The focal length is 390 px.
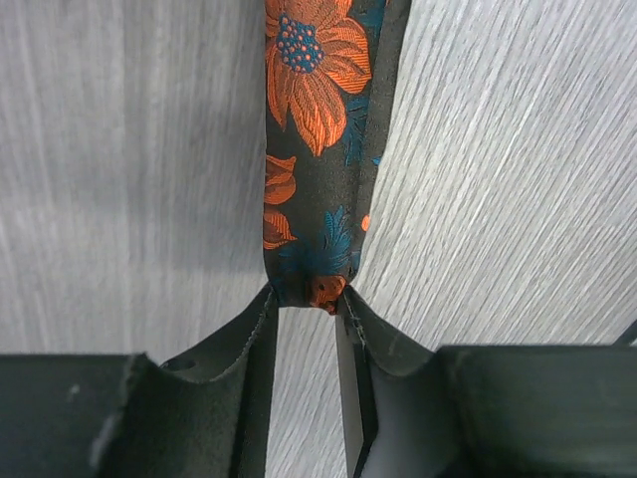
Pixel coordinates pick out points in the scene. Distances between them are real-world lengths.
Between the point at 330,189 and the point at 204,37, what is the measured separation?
0.190ft

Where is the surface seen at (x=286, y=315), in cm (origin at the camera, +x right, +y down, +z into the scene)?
(-1.5, 3.3, 17.3)

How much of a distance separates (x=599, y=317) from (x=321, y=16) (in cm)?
18.3

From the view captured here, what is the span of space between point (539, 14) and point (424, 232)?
0.078 m

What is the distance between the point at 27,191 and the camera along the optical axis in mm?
136

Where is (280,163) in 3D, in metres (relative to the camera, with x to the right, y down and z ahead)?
(-0.011, -0.021, 0.109)

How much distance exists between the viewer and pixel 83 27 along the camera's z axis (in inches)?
4.33

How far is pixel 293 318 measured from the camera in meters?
0.174

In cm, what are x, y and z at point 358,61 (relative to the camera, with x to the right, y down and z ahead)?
(1.0, -4.6, 9.9)

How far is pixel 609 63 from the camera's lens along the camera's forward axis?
122 mm

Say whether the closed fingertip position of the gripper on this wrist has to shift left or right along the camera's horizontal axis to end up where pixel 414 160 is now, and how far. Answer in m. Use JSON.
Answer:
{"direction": "right", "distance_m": 0.037}

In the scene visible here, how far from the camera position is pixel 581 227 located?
0.155 metres

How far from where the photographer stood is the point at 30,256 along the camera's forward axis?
15.1 centimetres

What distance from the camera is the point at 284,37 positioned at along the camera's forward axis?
0.095 m

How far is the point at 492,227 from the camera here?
0.501ft

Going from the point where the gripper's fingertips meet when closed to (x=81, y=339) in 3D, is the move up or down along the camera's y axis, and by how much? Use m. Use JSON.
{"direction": "down", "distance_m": 0.026}

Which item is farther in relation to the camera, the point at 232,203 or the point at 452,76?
the point at 232,203

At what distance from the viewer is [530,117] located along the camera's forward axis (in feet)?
0.426

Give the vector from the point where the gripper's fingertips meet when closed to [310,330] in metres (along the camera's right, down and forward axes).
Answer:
(-0.001, 0.022, 0.029)

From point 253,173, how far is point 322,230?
0.120ft

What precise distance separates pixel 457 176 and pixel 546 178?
0.112 feet

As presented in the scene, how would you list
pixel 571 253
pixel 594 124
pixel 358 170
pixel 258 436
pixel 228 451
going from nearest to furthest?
pixel 228 451 < pixel 258 436 < pixel 358 170 < pixel 594 124 < pixel 571 253

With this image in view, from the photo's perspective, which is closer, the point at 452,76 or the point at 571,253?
the point at 452,76

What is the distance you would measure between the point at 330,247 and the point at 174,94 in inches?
2.68

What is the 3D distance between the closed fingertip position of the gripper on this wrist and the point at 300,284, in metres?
0.022

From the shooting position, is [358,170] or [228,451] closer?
[228,451]

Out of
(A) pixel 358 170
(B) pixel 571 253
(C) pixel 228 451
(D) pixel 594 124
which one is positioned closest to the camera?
(C) pixel 228 451
